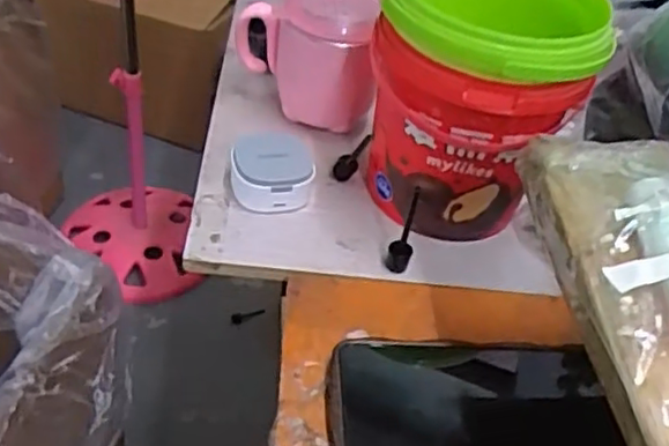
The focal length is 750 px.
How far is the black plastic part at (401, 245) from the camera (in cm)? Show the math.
Opposite edges: (420, 187), (391, 272)
Real size: about 5.4 cm
Apparent size = sqrt((420 - 391)^2 + (272 - 187)^2) = 90 px
Distance from the camera = focal length * real size / apparent size = 750 * 5.4 / 90 = 45.0 cm
